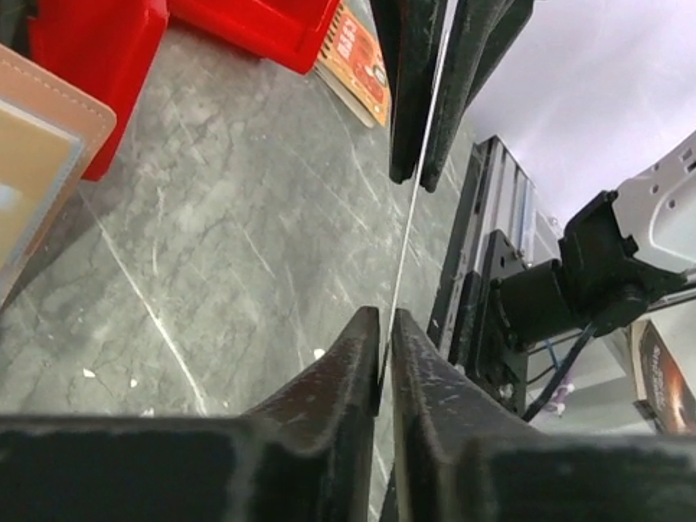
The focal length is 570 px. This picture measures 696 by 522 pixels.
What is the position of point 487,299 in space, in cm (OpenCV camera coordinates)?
(11.9, 3.2, 47.2)

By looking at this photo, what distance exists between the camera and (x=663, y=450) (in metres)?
0.032

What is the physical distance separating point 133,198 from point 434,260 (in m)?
0.255

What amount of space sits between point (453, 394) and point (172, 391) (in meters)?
0.180

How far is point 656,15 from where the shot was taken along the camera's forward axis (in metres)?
0.563

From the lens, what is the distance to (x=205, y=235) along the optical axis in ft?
0.942

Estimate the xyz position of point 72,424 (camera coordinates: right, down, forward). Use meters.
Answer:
(-0.017, 0.010, 0.036)

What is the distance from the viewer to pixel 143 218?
26.5 centimetres

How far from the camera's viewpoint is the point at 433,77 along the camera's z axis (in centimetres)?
13.4

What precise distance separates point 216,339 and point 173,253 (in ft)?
0.148

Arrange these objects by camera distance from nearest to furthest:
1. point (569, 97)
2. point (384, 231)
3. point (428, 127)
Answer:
point (428, 127)
point (384, 231)
point (569, 97)

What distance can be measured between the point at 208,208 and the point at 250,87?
10.8 centimetres

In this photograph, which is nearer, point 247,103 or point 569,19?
point 247,103

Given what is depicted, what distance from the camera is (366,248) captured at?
1.277 feet

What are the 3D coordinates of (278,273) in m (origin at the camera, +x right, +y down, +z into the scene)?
(-0.038, 0.007, 0.316)

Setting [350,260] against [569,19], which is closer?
[350,260]

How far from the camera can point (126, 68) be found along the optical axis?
8.26 inches

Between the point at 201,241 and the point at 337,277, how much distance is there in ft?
0.319

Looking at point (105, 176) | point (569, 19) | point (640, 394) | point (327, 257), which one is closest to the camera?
point (105, 176)

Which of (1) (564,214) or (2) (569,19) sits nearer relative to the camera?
(2) (569,19)

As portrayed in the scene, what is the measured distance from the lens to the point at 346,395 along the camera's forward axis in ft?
0.293

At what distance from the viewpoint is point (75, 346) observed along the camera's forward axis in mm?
219

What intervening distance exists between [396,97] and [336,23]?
366 millimetres
